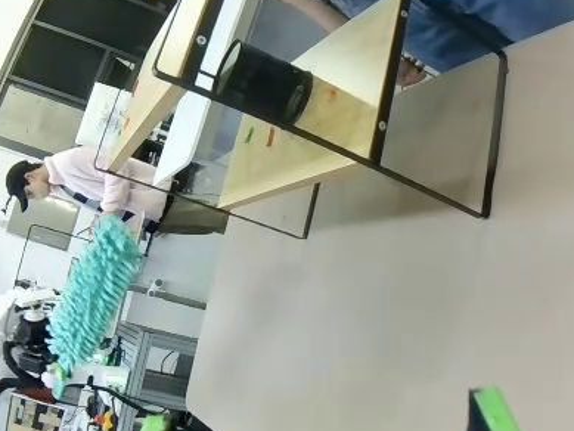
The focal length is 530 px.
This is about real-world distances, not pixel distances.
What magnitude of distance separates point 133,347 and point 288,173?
2.153 metres

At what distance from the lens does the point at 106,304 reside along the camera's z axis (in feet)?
2.678

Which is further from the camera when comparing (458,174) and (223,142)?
(223,142)

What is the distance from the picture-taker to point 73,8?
4954mm

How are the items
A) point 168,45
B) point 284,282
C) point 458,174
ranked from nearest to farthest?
point 168,45 < point 458,174 < point 284,282

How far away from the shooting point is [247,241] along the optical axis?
1103 mm

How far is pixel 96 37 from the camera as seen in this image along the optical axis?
5095 millimetres

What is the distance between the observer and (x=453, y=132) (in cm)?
62.6

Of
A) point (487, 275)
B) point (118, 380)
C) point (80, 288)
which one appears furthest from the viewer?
point (118, 380)

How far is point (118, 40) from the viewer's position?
5197mm

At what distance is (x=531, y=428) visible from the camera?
394 mm

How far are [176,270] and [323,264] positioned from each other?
2651mm

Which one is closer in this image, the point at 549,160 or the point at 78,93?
the point at 549,160

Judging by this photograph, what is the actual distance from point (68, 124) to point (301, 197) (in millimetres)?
4831

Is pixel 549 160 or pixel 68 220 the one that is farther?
pixel 68 220

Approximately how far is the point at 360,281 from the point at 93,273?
0.415 m

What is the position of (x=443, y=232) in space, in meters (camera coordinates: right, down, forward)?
(0.176, 0.018, 0.583)

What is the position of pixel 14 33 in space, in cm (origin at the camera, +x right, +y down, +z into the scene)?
(-269.5, -182.8, 459.1)

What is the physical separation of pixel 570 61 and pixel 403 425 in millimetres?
427

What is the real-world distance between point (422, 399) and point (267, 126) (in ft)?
1.346

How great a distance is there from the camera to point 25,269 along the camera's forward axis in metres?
4.970

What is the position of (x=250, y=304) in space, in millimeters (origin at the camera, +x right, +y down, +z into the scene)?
(-71, 169, 999)

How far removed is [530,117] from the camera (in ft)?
1.686
